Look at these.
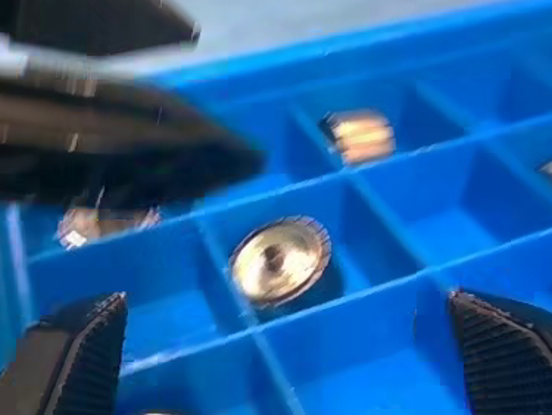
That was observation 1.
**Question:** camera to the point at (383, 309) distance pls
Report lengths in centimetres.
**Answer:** 18

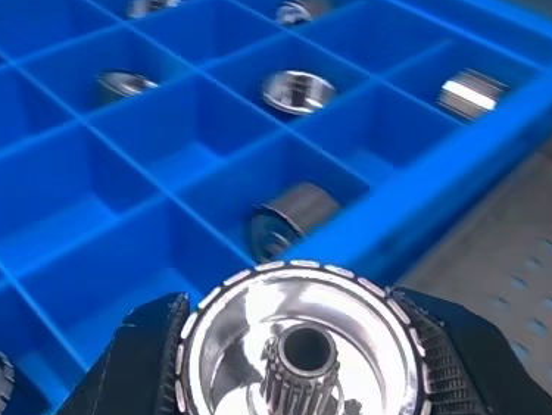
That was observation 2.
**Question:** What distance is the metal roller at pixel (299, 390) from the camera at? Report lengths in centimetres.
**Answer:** 8

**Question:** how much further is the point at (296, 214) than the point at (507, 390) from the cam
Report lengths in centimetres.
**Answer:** 13

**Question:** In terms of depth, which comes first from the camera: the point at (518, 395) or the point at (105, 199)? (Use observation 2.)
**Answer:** point at (518, 395)

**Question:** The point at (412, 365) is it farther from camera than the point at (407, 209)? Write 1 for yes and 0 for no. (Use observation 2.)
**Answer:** 0

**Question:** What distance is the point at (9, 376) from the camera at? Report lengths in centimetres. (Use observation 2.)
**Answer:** 16

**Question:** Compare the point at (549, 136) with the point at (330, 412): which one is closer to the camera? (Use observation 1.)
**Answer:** point at (330, 412)

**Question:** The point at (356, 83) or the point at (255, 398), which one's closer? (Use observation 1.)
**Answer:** point at (255, 398)

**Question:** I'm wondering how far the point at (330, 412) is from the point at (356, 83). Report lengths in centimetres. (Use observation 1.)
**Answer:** 14

